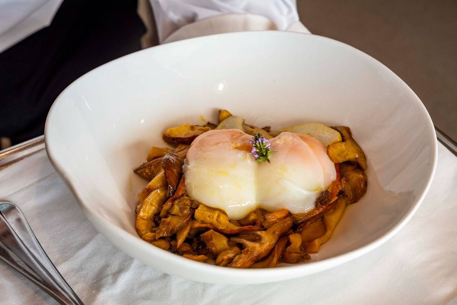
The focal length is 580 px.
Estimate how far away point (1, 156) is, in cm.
39.4
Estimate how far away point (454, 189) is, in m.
0.373
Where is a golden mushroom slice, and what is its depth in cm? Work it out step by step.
Position in the image: (314, 132)
Opposite edges: (272, 131), (340, 135)
Size in pixels = sqrt((340 - 272)^2 + (135 - 131)^2) = 68 px
Physical size: about 4.4 cm
Depth = focal length * physical size / size in pixels = 580 * 4.4 / 68 = 37.5 cm
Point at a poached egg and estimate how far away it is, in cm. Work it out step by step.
Position in the image: (256, 180)
Opposite edges: (183, 170), (335, 174)
Size in pixels = sqrt((335 - 183)^2 + (174 - 170)^2) = 152 px
Physical size: about 8.7 cm
Depth = focal length * physical size / size in pixels = 580 * 8.7 / 152 = 33.2 cm
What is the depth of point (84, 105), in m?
0.362
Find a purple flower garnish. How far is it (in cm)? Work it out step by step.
Position in the image: (261, 148)
Opposite edges: (256, 135), (269, 163)
Size in pixels = sqrt((269 - 256)^2 + (163 - 135)^2) = 31 px
Physical size: about 1.7 cm
Depth = focal length * physical size / size in pixels = 580 * 1.7 / 31 = 31.8 cm
